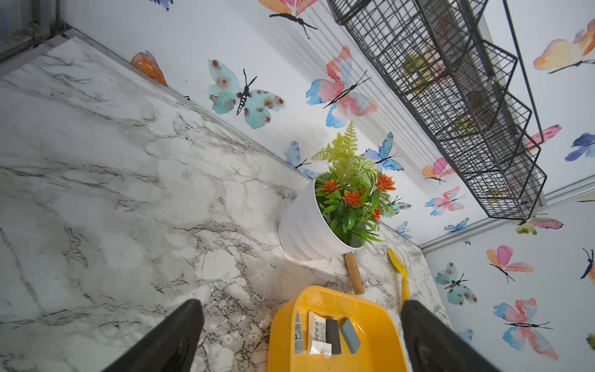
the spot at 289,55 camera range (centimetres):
37
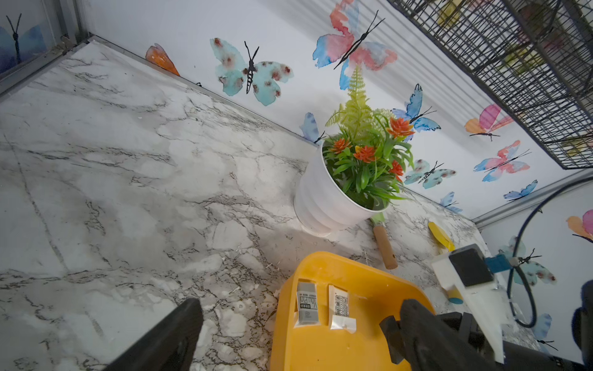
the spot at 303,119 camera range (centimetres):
49
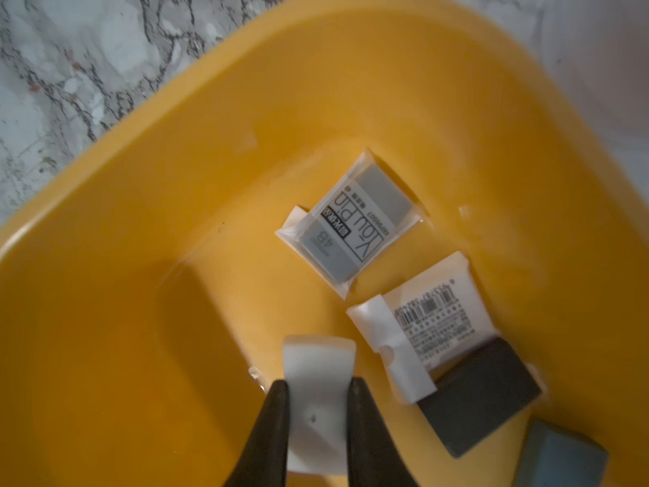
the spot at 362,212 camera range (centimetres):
11
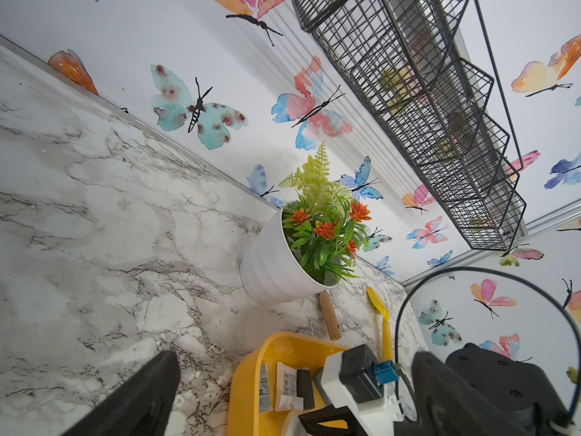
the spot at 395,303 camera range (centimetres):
77
